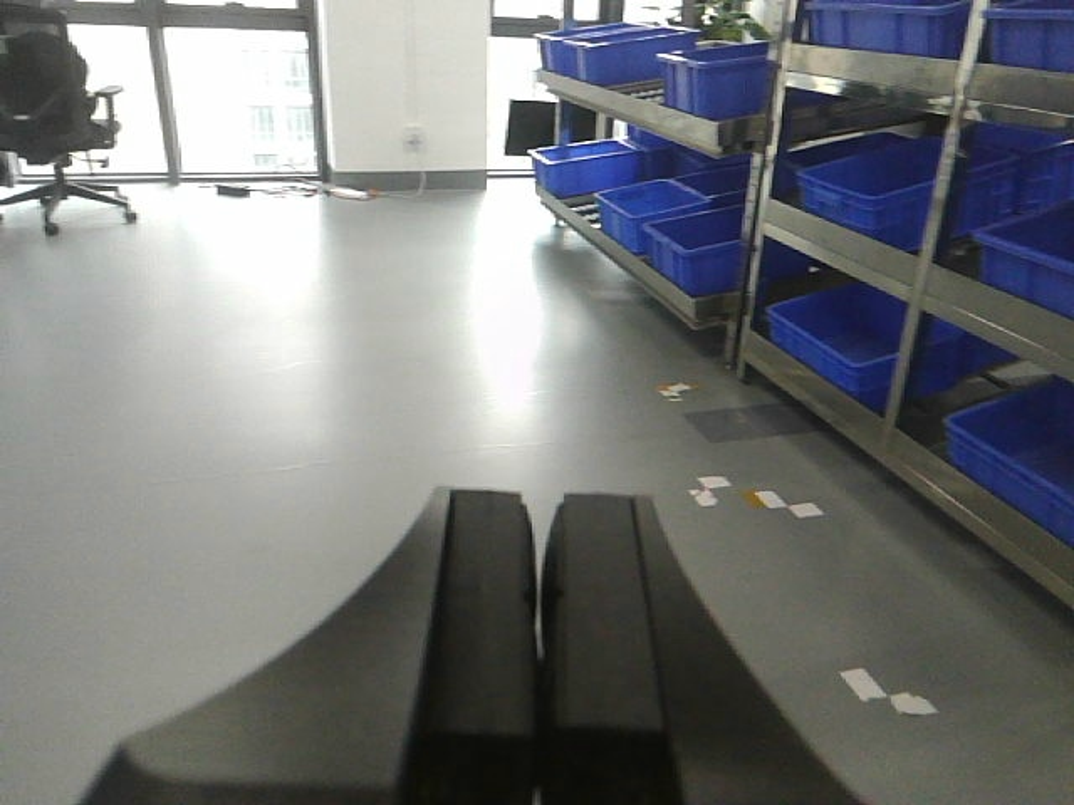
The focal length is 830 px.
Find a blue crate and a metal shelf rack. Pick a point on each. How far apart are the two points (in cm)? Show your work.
Blue crate: at (625, 225), depth ≈ 297.2 cm
Metal shelf rack: at (964, 91), depth ≈ 155.0 cm
Difference across the image ≈ 44.1 cm
Depth difference = 297.2 − 155.0 = 142.2 cm
Distance = √(difference across the image² + depth difference²) = √(44.1² + 142.2²) = 148.9 cm
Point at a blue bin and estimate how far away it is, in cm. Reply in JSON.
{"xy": [1027, 264], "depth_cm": 153.6}
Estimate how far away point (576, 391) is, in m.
2.424
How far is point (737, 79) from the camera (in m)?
2.348
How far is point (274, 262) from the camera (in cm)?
345.5
